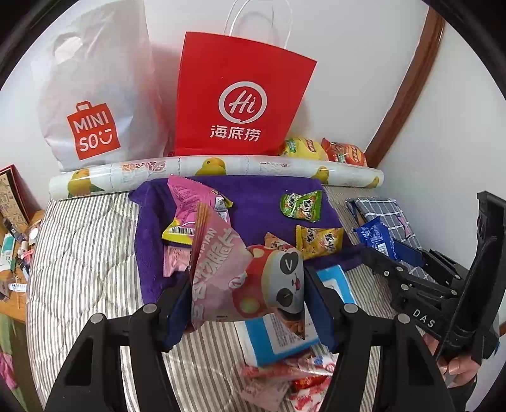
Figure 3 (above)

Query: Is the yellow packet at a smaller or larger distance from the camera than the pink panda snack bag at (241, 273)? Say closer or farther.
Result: Farther
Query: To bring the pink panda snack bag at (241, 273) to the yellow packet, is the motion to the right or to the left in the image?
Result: Right
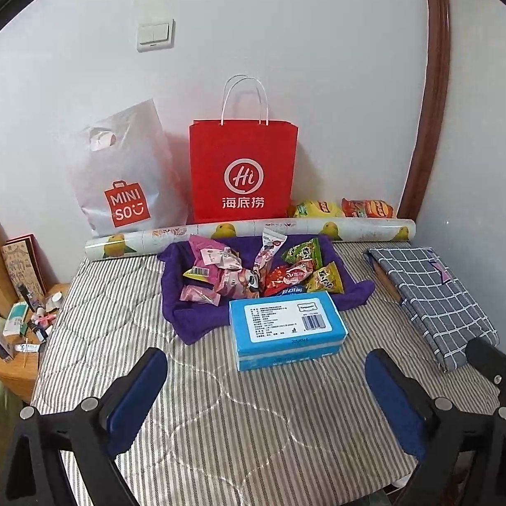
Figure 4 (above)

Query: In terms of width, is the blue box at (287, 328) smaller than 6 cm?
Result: No
